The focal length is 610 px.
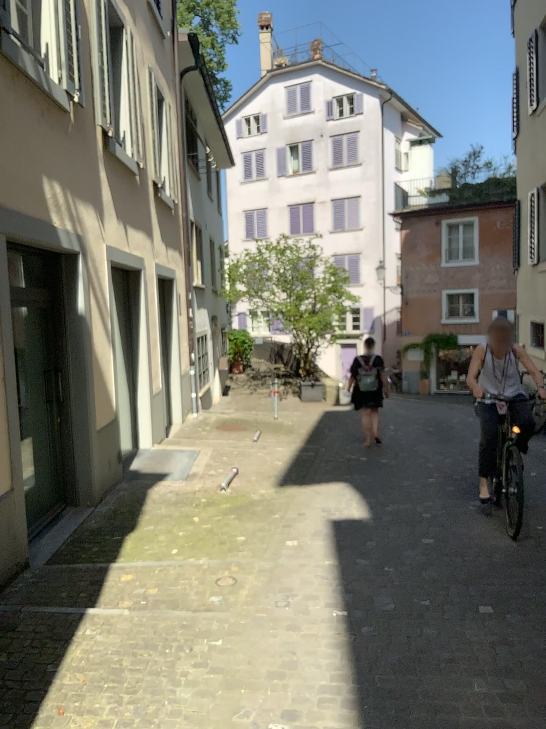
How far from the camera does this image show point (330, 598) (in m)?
3.58

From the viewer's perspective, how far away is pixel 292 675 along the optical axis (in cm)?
274

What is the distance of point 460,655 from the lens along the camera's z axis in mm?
2873

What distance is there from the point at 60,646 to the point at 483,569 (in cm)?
260

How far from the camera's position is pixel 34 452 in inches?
189

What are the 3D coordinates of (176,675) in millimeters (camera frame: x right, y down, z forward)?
(-441, 1407, 2764)

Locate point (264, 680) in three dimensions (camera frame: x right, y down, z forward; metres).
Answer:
(-0.04, 1.40, 2.70)

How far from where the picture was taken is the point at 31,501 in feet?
15.6

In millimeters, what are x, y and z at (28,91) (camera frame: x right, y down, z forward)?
(-1887, -2081, 4711)

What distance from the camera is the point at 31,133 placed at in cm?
472

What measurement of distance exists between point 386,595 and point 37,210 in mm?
3750

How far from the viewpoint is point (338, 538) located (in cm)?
473

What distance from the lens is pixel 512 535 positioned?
4656 mm

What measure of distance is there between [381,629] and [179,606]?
1.17 m

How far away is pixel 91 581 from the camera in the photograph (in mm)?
3992
